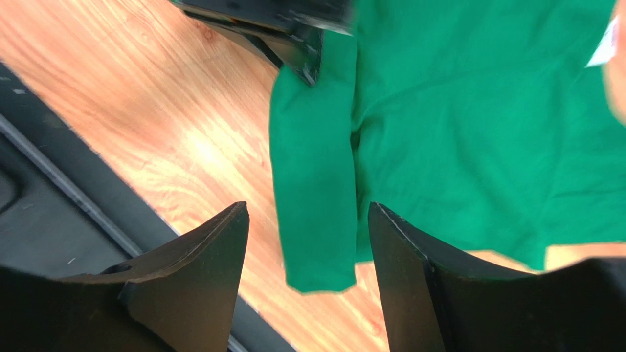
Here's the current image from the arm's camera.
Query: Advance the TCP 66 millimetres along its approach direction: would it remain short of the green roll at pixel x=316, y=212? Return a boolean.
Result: False
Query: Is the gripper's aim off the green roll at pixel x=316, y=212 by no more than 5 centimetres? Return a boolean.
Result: False
